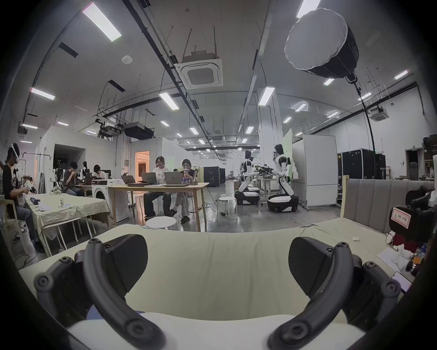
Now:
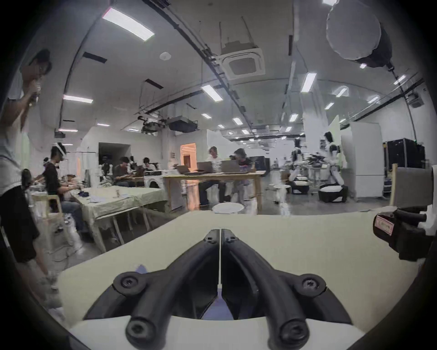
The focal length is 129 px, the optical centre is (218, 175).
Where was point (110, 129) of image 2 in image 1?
[68, 129]
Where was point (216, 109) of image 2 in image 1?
[174, 117]
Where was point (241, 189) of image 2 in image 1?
[185, 201]
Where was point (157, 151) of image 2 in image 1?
[112, 157]
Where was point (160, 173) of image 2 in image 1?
[106, 182]
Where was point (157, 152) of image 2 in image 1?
[111, 158]
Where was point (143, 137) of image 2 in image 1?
[99, 141]
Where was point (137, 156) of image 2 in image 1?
[90, 162]
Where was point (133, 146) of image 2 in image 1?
[87, 150]
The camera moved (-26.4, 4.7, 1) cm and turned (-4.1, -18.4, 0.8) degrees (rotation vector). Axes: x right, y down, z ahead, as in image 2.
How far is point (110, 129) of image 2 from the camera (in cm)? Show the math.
Match in image 1: (68, 129)
Lens distortion: too large to triangulate
Estimated depth ≈ 462.8 cm
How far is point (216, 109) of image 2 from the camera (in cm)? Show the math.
Match in image 1: (174, 117)
Lens distortion: too large to triangulate
Estimated depth ≈ 727.5 cm
